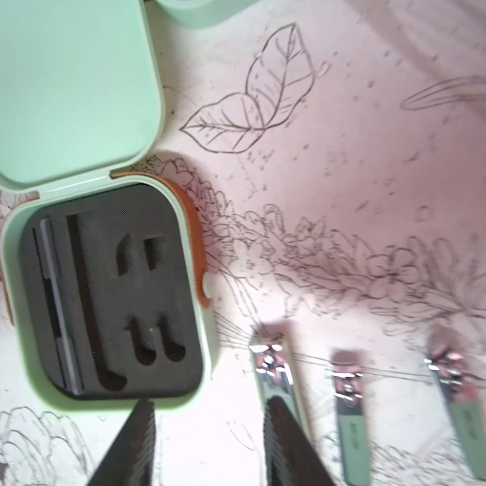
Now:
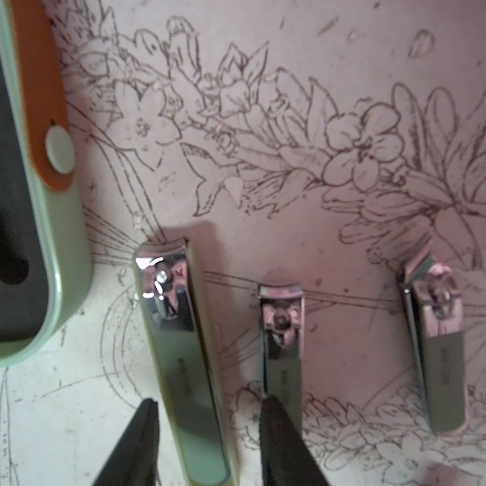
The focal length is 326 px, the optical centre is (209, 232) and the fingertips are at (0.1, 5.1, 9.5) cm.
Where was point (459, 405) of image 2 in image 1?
out of view
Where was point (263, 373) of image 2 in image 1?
[338, 425]
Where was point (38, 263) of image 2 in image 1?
[194, 350]
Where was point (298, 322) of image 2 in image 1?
[360, 389]
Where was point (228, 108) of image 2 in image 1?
[303, 253]
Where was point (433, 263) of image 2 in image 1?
[450, 351]
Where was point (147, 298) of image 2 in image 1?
[260, 372]
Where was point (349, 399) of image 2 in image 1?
[405, 448]
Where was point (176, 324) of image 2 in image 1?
[278, 389]
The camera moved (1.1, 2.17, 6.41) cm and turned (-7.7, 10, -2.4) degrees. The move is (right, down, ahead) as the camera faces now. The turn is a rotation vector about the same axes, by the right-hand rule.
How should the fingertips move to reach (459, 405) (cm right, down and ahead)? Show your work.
In image 1: out of view, so can't triangulate
Depth by eye ≈ 9.5 cm
Right of the camera ≈ 7.3 cm
Down from the camera ≈ 4.7 cm
Offset = (right, down, depth) − fingertips = (7.3, 4.7, 9.5) − (0.1, 5.1, 9.5) = (7.2, -0.4, 0.0) cm
Between the fingers? no
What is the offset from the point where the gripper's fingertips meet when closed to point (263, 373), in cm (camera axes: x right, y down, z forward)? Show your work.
In image 1: (338, 425)
Lens distortion: small
With the camera's turn undone = (338, 425) rotated by (7.7, -10, 2.4) degrees = (263, 366)
Parallax in y = 366 − 373 = -7 px, too small to triangulate
Depth by eye ≈ 9.5 cm
Right of the camera ≈ 1.6 cm
Down from the camera ≈ 3.8 cm
Offset = (right, down, depth) − fingertips = (1.6, 3.8, 9.5) − (0.1, 5.1, 9.5) = (1.5, -1.3, 0.0) cm
Between the fingers? maybe
